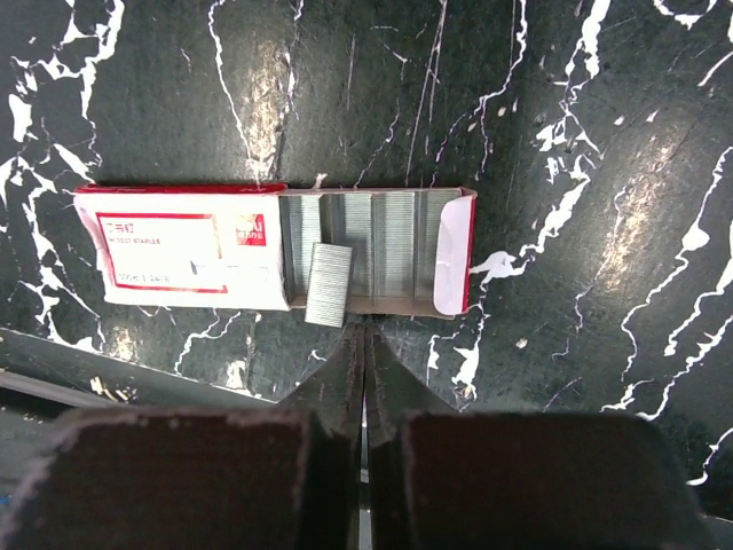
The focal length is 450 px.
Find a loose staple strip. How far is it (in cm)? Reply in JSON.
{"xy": [330, 283], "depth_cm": 14.1}
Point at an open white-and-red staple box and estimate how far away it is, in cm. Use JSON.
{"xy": [189, 250], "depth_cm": 14.2}
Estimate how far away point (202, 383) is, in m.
0.181
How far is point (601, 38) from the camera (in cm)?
11.5
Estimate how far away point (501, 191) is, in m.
0.134
